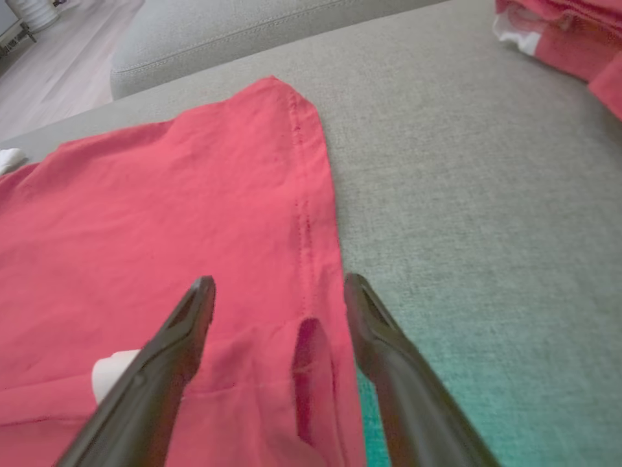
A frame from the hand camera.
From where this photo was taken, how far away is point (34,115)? 53.6 inches
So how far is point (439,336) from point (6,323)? 8.1 inches
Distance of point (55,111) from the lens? 51.7 inches
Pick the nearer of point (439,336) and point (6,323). point (439,336)
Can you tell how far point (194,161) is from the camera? 7.0 inches
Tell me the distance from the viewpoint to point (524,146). 6.1 inches
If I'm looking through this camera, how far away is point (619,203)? 5.1 inches
